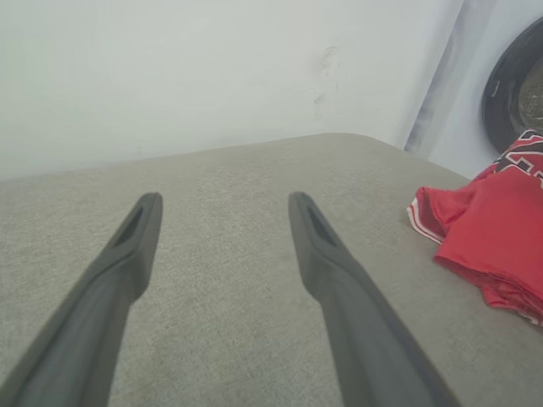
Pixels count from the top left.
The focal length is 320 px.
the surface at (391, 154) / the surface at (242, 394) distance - 49 cm
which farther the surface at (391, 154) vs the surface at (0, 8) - the surface at (391, 154)
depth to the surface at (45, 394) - 5 cm
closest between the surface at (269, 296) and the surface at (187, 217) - the surface at (269, 296)
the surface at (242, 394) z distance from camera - 19 cm
